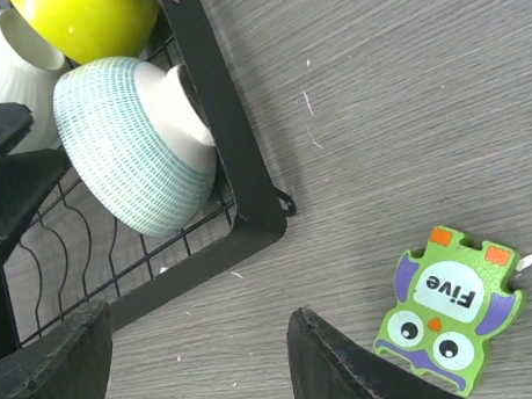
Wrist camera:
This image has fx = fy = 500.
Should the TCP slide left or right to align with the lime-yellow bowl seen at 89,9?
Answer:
left
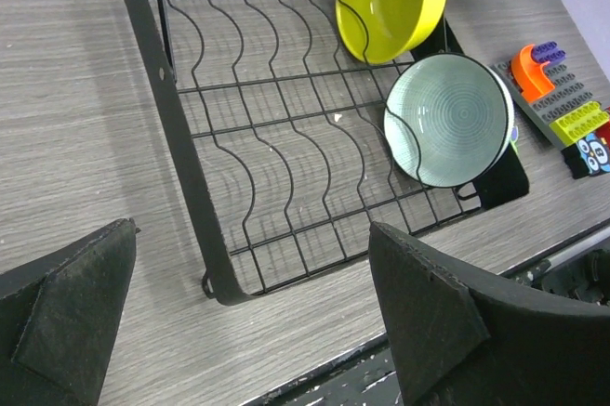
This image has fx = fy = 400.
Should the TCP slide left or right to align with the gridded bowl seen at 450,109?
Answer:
right
